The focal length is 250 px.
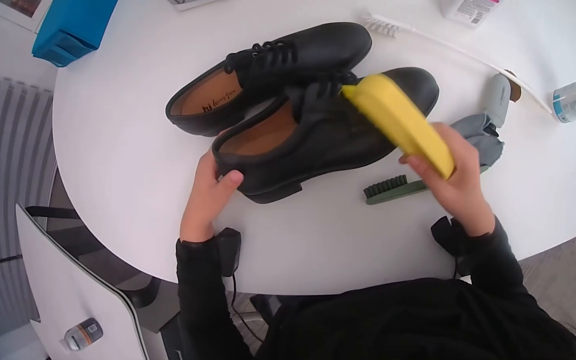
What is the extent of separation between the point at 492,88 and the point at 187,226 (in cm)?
50.9

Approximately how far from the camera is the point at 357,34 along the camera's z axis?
286mm

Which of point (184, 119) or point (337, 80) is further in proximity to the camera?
point (184, 119)

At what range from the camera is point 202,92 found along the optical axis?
1.061 feet

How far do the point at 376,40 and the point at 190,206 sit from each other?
348 mm

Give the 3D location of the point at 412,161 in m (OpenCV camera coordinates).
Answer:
(0.127, -0.018, 0.227)

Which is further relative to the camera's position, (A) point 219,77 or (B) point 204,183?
(A) point 219,77

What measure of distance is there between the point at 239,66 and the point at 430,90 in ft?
0.767

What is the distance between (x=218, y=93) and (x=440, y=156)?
0.957 ft

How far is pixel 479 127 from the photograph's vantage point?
0.909 feet

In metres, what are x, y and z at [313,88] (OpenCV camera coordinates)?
(0.025, -0.092, 0.235)

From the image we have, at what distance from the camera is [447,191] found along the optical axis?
214mm

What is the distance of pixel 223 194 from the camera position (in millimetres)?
275

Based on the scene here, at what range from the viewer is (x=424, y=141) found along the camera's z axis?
0.631 ft

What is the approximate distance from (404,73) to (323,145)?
14.5cm

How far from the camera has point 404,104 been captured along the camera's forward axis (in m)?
0.184

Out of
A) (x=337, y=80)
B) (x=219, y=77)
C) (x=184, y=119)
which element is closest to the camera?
(x=337, y=80)

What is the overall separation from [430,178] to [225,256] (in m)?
0.284

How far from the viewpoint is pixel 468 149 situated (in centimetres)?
19.6

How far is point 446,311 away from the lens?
0.549 feet

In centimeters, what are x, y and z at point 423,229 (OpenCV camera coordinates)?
(18.0, 6.9, 28.9)

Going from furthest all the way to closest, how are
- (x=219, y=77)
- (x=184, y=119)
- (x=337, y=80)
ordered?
(x=219, y=77) → (x=184, y=119) → (x=337, y=80)
